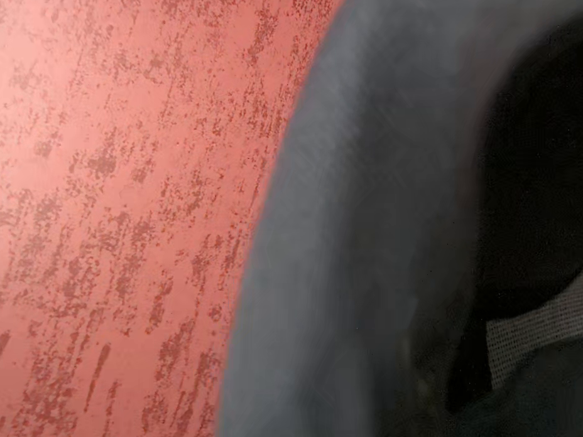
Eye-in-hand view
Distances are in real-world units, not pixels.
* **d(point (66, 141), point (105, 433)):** 11.3 in
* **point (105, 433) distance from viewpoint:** 20.3 in
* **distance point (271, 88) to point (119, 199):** 7.8 in
